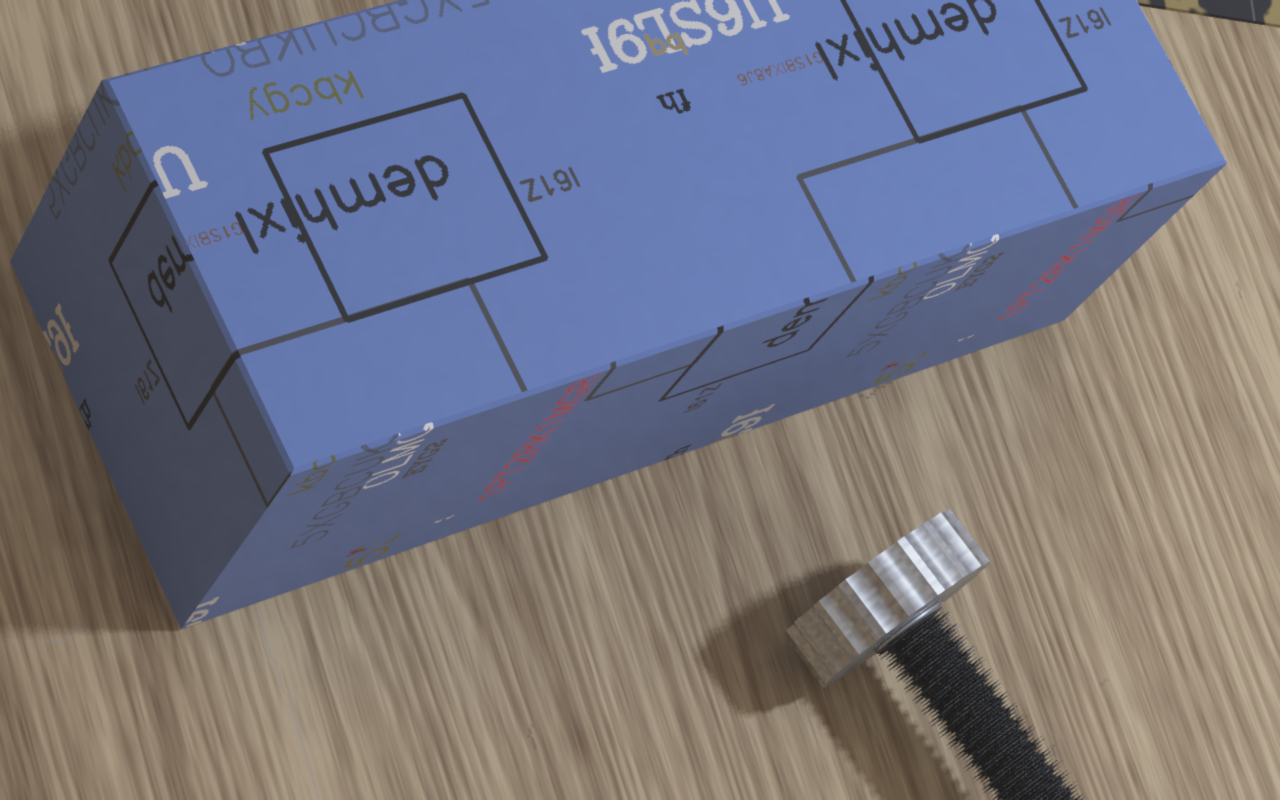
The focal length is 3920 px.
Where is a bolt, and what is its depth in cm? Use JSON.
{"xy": [927, 652], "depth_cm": 71.0}
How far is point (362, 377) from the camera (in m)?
0.64
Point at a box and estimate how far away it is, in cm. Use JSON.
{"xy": [564, 247], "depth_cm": 66.5}
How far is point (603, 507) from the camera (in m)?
0.73
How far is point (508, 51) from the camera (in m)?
0.68
